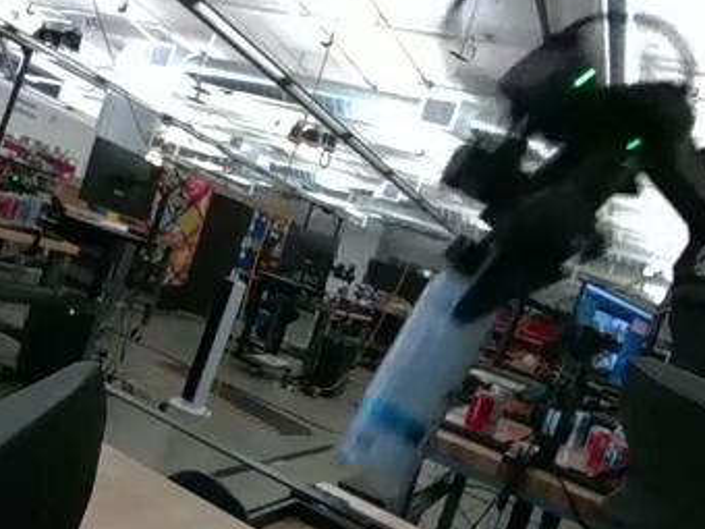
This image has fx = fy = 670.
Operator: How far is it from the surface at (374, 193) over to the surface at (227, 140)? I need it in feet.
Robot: About 4.2 feet.
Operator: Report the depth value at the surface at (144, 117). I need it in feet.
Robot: About 17.4 feet.
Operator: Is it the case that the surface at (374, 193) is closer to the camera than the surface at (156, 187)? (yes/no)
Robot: No.
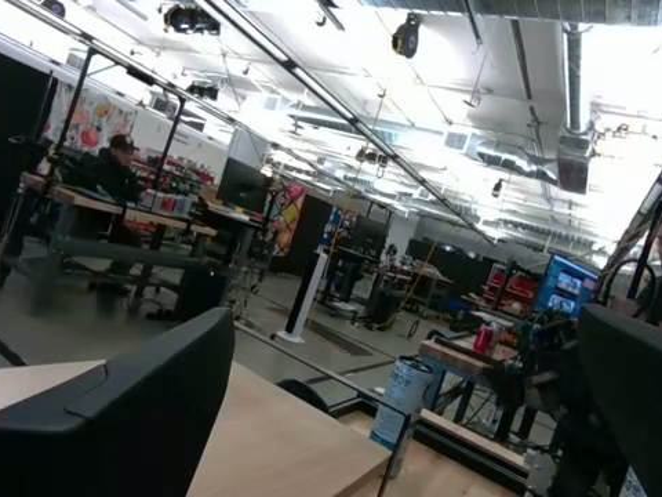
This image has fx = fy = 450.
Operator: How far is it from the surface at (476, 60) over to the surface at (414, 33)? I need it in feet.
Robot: About 2.0 feet.
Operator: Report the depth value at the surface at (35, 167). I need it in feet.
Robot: About 12.2 feet.
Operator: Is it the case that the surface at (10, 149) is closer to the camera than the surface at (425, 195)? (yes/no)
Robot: Yes.
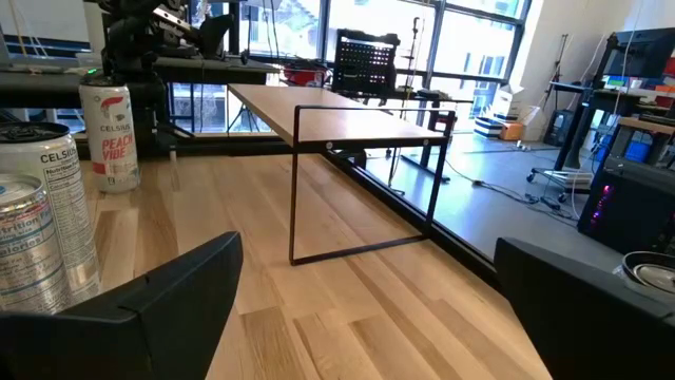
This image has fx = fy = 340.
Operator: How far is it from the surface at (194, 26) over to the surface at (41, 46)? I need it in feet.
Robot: About 8.7 feet.
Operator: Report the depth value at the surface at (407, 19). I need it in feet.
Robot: About 12.6 feet.
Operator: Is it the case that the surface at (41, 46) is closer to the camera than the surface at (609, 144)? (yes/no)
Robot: Yes.
